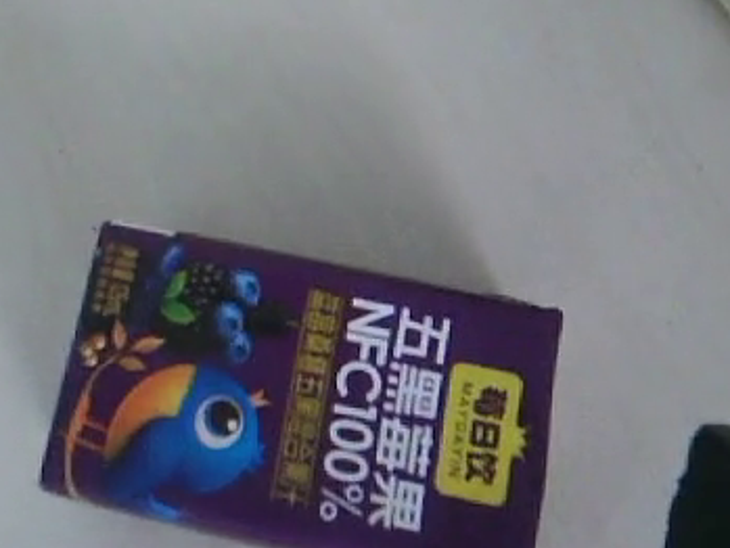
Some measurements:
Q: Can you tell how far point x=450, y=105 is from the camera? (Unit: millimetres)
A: 228 millimetres.
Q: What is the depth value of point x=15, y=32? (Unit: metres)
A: 0.223 metres.
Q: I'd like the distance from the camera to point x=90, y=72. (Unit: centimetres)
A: 22.3 centimetres.
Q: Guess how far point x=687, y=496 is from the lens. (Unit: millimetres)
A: 122 millimetres.
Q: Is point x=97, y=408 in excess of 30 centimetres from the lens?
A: Nope.
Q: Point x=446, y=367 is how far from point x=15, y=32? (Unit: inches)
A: 4.8 inches.
